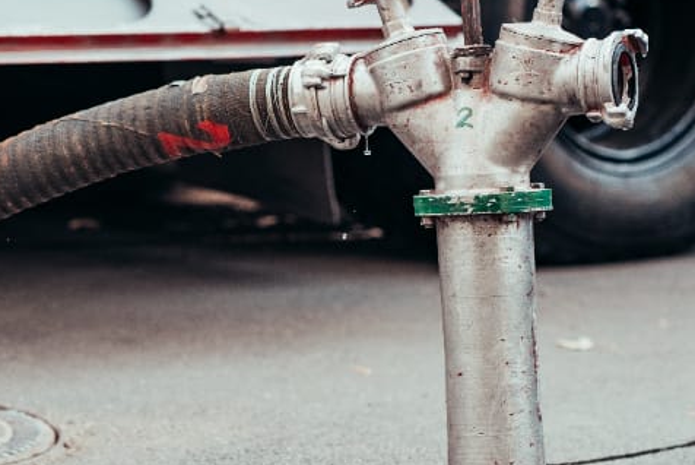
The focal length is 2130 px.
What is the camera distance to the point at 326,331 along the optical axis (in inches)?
209

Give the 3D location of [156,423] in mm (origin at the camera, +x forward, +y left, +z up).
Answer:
(4365, 390, -389)

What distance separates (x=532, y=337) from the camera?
323cm

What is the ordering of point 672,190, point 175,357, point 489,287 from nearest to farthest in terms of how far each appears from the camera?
point 489,287
point 175,357
point 672,190

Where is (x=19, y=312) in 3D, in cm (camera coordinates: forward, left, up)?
(544, 84, -20)

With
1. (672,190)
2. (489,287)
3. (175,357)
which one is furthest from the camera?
(672,190)

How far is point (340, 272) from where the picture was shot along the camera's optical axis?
20.0 ft

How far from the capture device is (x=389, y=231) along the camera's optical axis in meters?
6.14

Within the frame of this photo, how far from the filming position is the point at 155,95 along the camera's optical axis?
3403 mm

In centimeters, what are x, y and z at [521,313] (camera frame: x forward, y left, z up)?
(320, -26, -12)

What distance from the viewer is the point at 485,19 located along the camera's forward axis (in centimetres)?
581

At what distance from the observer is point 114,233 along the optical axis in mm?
6815

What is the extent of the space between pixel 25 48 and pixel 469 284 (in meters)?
1.77

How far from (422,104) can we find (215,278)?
2825mm

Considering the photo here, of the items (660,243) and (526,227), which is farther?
(660,243)

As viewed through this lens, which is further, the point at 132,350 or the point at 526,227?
the point at 132,350

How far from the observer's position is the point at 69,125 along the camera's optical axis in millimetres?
3409

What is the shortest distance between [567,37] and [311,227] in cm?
378

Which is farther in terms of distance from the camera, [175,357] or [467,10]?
[175,357]

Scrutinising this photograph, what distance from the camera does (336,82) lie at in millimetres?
3267

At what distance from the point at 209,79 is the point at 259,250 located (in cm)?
310

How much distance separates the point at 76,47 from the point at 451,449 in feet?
5.95

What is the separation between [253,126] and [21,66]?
3.06 m
